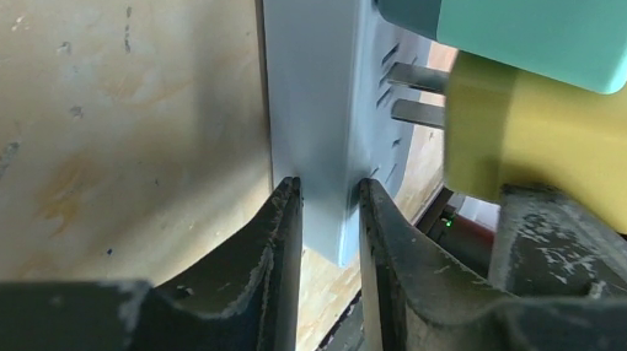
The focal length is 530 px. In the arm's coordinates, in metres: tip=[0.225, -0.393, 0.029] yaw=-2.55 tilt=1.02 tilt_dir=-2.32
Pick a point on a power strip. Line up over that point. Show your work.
Power strip: at (341, 142)
Where the gripper would land: (329, 190)
Offset right in the picture ≈ -0.005 m, after correcting for the viewing angle (in raw pixels, the point is right of the landing spot)
Offset up in the picture ≈ 0.024 m
Picture right, in the arm's axes = (cos(yaw), sin(yaw)) = (cos(-2.55), sin(-2.55)) = (-0.830, -0.558)
Picture up, in the arm's axes = (-sin(yaw), cos(yaw)) = (0.558, -0.830)
Move = offset right · picture right + offset up · picture up = -0.005 · (-0.830, -0.558) + 0.024 · (0.558, -0.830) = (0.018, -0.017) m
Goal = tip + move = (0.225, -0.393) + (0.018, -0.017) = (0.243, -0.410) m
Length of the move = √(0.018² + (-0.017)²) = 0.025 m
Already lined up (within 0.02 m)? 0.025 ≥ 0.02, so no
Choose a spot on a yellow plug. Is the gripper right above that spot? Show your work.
Yellow plug: at (536, 130)
Where the gripper would land: (329, 190)
Offset right in the picture ≈ -0.002 m
Offset up in the picture ≈ 0.044 m
Picture right, in the arm's axes = (cos(yaw), sin(yaw)) = (cos(-2.55), sin(-2.55)) = (-0.830, -0.558)
Picture up, in the arm's axes = (-sin(yaw), cos(yaw)) = (0.558, -0.830)
Move = offset right · picture right + offset up · picture up = -0.002 · (-0.830, -0.558) + 0.044 · (0.558, -0.830) = (0.026, -0.035) m
Goal = tip + move = (0.225, -0.393) + (0.026, -0.035) = (0.251, -0.428) m
Length of the move = √(0.026² + (-0.035)²) = 0.044 m
Lined up (within 0.02 m)? 0.044 ≥ 0.02, so no
